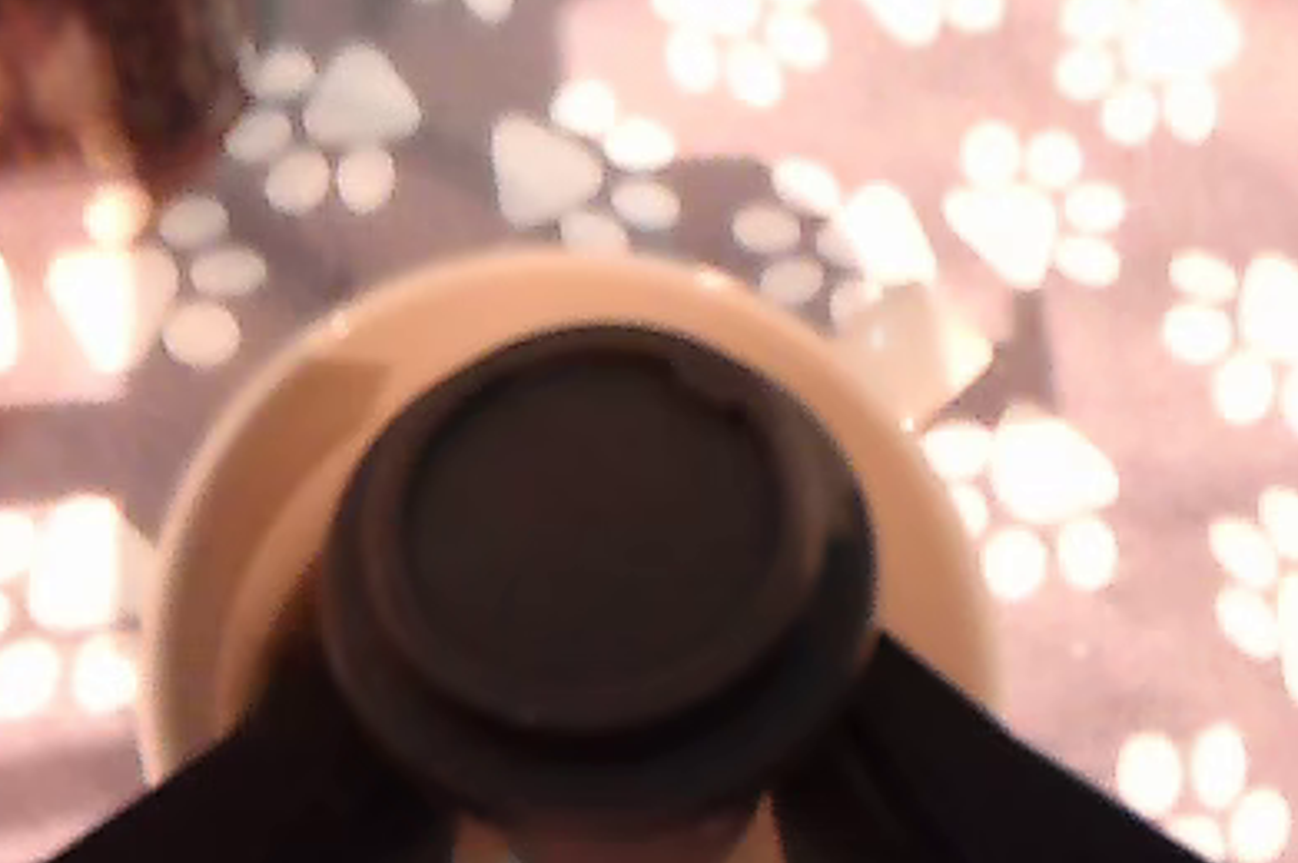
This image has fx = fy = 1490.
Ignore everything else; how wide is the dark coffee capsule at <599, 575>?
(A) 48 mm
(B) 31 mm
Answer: (B)
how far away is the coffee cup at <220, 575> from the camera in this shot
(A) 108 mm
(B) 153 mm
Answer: (B)
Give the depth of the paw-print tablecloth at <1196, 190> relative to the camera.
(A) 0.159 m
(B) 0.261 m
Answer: (B)
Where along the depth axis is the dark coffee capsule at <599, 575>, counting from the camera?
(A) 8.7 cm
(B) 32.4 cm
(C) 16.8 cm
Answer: (A)
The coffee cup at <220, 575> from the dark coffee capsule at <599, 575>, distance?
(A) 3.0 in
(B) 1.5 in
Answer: (A)
